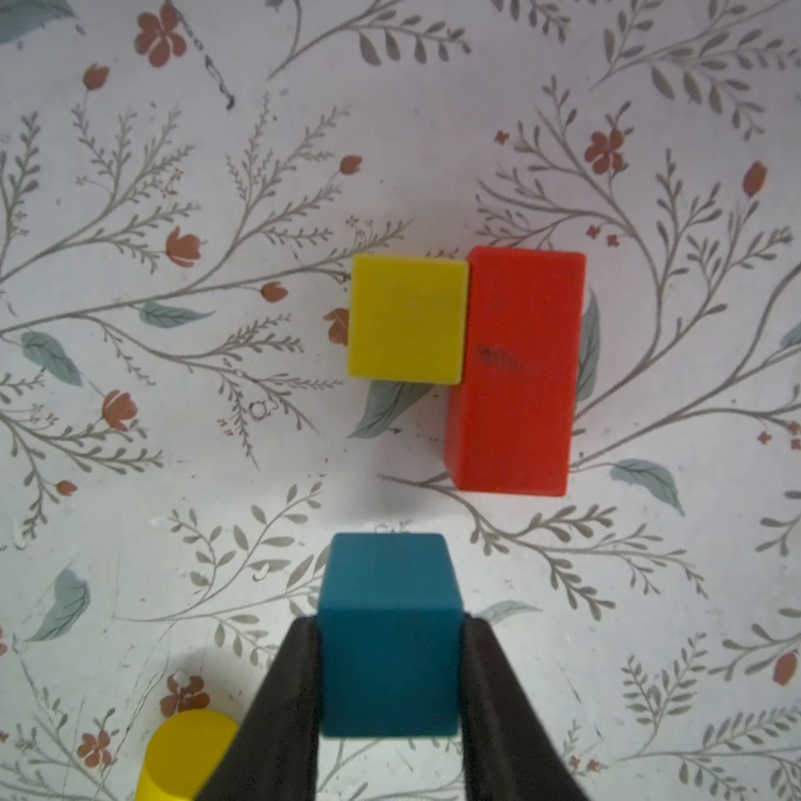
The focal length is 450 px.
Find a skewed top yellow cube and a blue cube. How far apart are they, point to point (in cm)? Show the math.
Skewed top yellow cube: at (407, 321), depth: about 11.4 cm
Blue cube: at (390, 610), depth: about 8.7 cm
Difference across the image: about 5.7 cm
Depth difference = 11.4 - 8.7 = 2.7 cm
Straight-line distance = sqrt(difference across the image^2 + depth difference^2) = sqrt(5.7^2 + 2.7^2) = 6.3 cm
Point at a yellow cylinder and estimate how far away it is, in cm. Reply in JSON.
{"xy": [189, 743], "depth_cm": 13.7}
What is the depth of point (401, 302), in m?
0.11
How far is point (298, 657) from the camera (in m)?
0.08
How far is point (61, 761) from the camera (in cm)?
15.5
